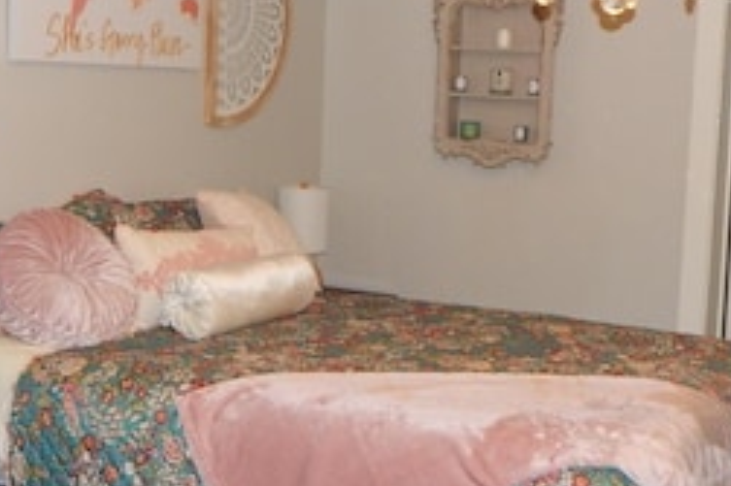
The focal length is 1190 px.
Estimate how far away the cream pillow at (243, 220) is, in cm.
424.6
